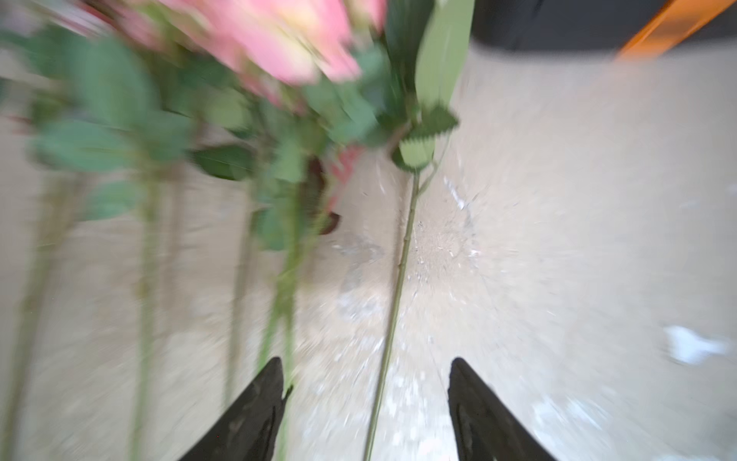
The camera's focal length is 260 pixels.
depth to the spot at pixel column 351, row 82: 15.2 cm
depth of the spot at pixel column 235, row 188: 20.8 cm
distance from camera to the spot at pixel column 567, row 140: 19.5 cm
d(the spot at pixel column 625, row 214, the spot at pixel column 567, row 140): 6.3 cm
the spot at pixel column 294, row 405 camera depth: 17.7 cm
distance from camera to the spot at pixel column 141, row 98: 16.8 cm
Euclidean the spot at pixel column 294, row 405–the spot at pixel column 235, row 188: 15.8 cm
distance camera to the spot at pixel column 625, row 214: 18.3 cm
